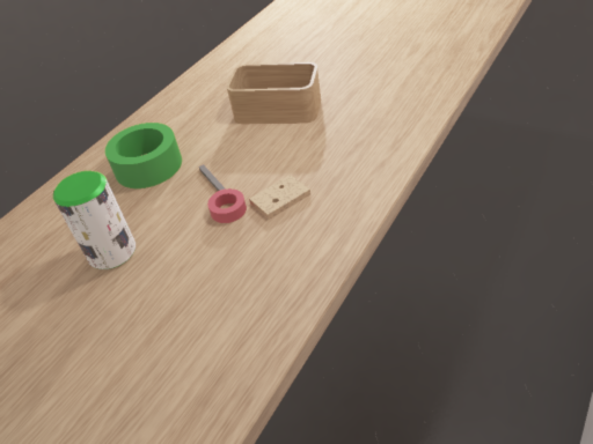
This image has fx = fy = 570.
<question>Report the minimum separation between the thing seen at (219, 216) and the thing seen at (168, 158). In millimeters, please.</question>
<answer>108 mm</answer>
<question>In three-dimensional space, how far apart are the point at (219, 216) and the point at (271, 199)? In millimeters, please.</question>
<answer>77 mm</answer>
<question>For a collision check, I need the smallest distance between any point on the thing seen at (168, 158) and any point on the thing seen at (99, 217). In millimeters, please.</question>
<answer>103 mm</answer>
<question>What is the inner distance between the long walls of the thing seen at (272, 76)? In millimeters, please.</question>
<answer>78 mm</answer>
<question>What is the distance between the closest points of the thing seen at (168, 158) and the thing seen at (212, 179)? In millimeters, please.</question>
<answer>36 mm</answer>
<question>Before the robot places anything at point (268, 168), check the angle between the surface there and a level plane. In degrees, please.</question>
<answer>0°</answer>
